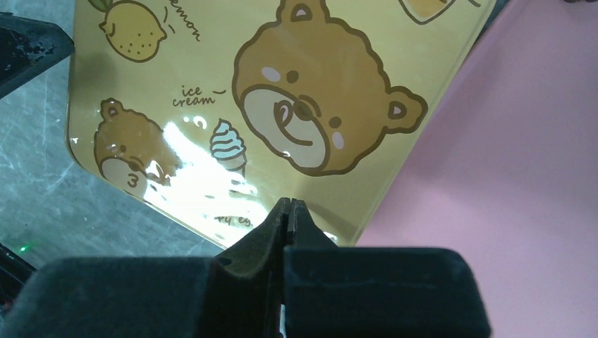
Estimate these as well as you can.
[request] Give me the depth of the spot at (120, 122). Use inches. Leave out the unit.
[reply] 6.8
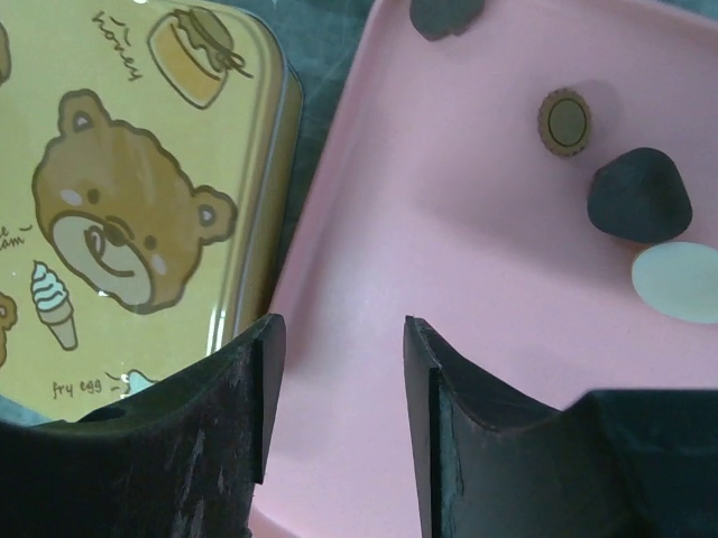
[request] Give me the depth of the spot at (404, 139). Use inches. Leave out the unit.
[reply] 8.0
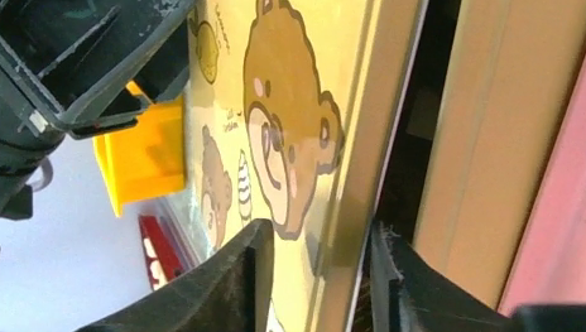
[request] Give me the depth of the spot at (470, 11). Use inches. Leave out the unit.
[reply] 5.0
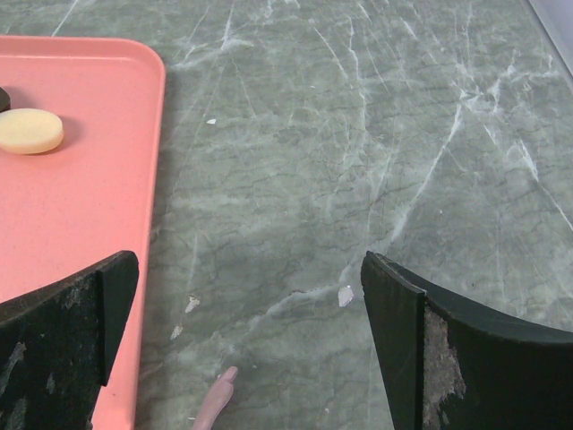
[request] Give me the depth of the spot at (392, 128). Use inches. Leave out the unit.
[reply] 10.3
